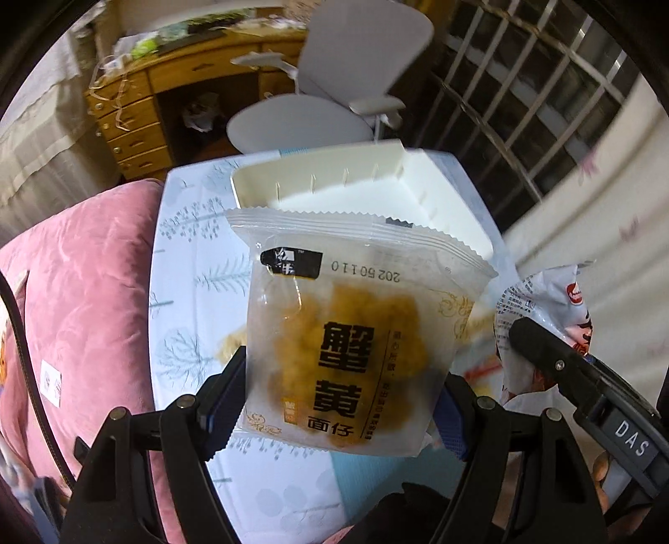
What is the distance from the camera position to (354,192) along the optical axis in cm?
43.6

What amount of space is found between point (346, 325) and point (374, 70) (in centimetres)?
92.4

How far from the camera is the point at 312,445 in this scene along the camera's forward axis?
3.66 inches

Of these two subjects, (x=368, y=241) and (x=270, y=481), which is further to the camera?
(x=270, y=481)

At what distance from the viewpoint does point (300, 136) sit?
769 mm

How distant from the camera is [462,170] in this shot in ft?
1.753

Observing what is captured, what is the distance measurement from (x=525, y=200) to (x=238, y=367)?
0.759 m

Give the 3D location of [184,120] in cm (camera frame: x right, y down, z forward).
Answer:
(-86.8, -94.5, 109.2)

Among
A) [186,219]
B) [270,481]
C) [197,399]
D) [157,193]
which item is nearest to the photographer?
[197,399]

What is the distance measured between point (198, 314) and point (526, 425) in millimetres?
362

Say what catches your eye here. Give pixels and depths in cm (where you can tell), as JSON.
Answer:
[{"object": "pink blanket", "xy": [80, 301]}, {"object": "barred window", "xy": [523, 96]}, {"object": "pale blue tree-print cloth", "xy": [192, 268], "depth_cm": 34.3}, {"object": "wooden desk", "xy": [138, 113]}, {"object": "white plastic bin", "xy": [376, 188], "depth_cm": 44.8}, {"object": "grey office chair", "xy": [335, 80], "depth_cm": 73.9}]

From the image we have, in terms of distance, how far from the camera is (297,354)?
8.9 cm

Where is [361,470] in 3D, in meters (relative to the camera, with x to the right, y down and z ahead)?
(0.037, 0.245, 0.269)

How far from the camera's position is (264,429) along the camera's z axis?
94mm

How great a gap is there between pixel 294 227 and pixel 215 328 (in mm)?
277

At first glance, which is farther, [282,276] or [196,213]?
[196,213]

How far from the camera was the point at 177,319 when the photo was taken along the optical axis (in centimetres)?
31.0

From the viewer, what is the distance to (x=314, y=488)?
0.825 feet
